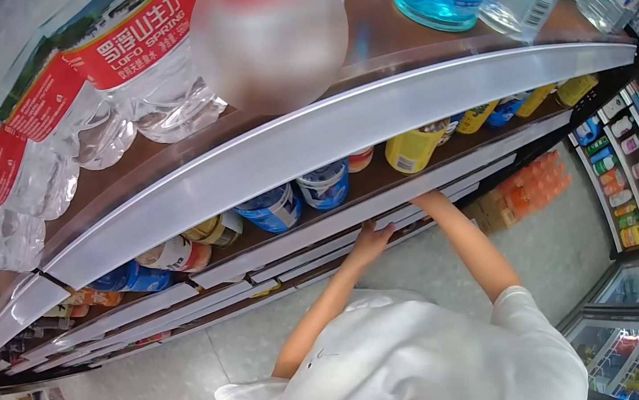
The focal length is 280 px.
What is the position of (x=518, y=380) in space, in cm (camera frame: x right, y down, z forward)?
(18.2, 16.3, 16.0)

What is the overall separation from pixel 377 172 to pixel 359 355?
14.88 inches

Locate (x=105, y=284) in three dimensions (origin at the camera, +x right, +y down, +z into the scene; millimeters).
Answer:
(-279, 103, 263)

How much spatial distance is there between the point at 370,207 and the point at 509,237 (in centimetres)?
134.8

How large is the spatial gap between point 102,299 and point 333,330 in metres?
0.394

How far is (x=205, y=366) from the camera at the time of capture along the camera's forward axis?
1.281 m

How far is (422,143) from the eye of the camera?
11.88 inches

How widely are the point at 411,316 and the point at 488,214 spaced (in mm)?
952

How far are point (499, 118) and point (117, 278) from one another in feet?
2.032

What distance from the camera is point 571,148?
1.310m

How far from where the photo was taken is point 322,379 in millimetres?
247

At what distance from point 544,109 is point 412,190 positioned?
39.1 centimetres

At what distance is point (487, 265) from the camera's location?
1.212ft

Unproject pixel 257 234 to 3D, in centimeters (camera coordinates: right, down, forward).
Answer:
(-9.4, 5.1, 40.3)

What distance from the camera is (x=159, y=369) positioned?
4.012 ft

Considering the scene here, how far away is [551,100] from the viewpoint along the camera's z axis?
42.9 cm

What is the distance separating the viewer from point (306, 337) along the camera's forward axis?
0.405 metres

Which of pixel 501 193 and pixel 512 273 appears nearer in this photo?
pixel 512 273

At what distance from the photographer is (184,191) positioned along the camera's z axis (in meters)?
0.146
